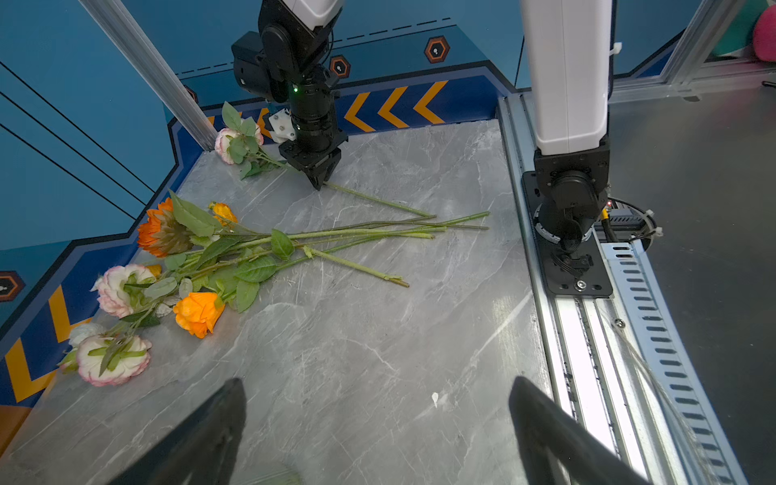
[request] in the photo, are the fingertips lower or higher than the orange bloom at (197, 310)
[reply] Lower
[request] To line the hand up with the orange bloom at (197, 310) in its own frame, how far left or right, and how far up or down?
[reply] Left by 25.7 centimetres and down by 17.7 centimetres
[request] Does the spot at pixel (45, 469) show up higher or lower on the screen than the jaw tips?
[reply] Lower
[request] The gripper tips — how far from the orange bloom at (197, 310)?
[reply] Roughly 39.9 centimetres
